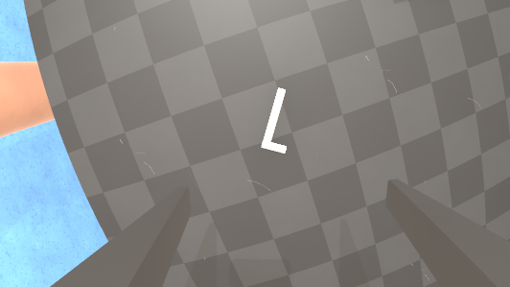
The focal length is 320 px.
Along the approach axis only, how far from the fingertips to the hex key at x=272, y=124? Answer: ~9.9 centimetres.
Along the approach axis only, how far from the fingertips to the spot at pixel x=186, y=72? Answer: ~10.3 centimetres.
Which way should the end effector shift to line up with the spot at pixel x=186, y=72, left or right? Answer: Left.
